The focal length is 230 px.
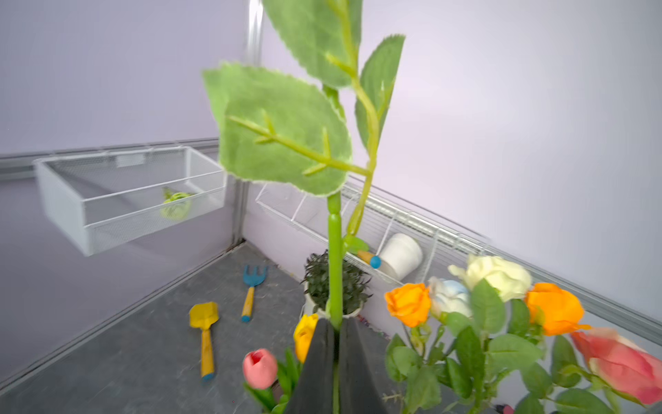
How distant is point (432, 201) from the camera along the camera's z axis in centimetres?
57.4

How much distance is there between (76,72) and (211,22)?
0.295 m

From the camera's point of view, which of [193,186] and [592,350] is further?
[193,186]

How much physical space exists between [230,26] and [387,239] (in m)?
0.673

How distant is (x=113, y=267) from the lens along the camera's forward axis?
0.561 metres

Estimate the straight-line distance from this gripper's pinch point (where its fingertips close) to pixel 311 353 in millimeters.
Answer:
24

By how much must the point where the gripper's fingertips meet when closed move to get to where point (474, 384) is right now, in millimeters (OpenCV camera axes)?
(180, 167, 199)

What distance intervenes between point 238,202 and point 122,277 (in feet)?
1.211

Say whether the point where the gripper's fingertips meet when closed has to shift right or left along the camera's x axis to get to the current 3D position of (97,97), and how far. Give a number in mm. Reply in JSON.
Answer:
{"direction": "left", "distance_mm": 441}

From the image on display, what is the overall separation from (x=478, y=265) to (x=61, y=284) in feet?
2.584

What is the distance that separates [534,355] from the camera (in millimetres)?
249

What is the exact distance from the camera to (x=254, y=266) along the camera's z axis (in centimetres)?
84.8

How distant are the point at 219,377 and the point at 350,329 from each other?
2.055 ft

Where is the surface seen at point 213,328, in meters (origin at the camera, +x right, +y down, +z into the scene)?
(-0.322, 0.323, 0.628)

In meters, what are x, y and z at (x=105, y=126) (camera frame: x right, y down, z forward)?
(-0.452, -0.138, 0.460)

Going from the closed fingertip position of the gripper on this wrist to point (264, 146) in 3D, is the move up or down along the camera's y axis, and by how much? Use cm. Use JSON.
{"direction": "up", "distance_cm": 6.5}

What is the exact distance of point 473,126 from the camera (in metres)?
0.500

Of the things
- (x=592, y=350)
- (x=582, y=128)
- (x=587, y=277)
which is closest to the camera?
(x=592, y=350)

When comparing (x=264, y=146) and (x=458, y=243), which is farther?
(x=458, y=243)

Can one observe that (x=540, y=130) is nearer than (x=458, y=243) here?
Yes

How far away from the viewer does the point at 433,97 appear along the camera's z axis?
520mm

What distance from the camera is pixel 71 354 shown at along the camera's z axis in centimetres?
50.7

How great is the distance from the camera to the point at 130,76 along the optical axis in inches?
18.28

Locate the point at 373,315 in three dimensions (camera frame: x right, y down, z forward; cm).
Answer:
(13.3, 34.8, 75.5)

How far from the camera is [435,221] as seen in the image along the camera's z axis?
576 millimetres

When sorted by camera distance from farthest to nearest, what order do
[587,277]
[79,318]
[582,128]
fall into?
[79,318]
[587,277]
[582,128]

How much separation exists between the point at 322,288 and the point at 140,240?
48.2 centimetres
